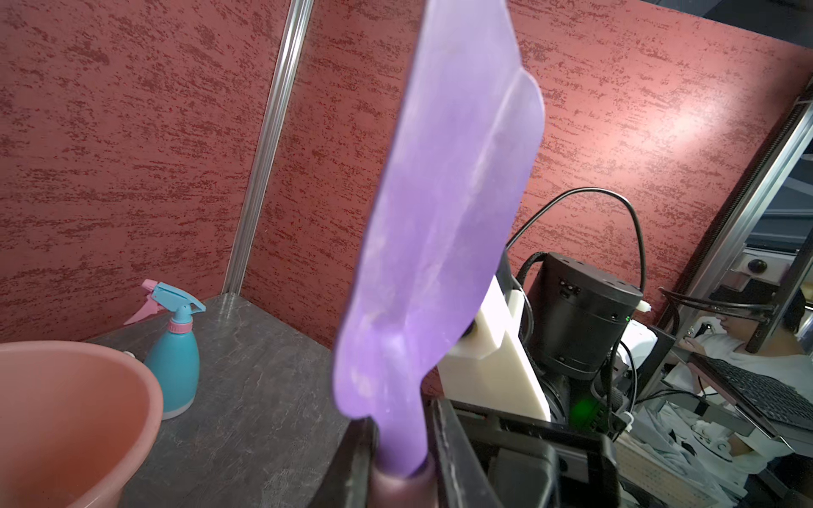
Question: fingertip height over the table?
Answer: The fingertips are 16.2 inches off the table.

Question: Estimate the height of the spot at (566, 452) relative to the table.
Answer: The spot at (566, 452) is 15.9 inches above the table.

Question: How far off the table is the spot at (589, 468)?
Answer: The spot at (589, 468) is 16.0 inches above the table.

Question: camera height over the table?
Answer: The lens's height over the table is 18.8 inches.

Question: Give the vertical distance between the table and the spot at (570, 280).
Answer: Relative to the table, the height of the spot at (570, 280) is 18.1 inches.

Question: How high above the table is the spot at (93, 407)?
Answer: The spot at (93, 407) is 5.0 inches above the table.

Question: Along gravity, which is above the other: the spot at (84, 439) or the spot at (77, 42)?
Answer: The one that's higher is the spot at (77, 42).

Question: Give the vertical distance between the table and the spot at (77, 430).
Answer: Relative to the table, the height of the spot at (77, 430) is 4.1 inches.

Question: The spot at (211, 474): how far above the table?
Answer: Measured up from the table, the spot at (211, 474) is at 0.0 inches.

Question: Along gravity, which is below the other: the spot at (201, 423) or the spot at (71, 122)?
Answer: The one that's lower is the spot at (201, 423).

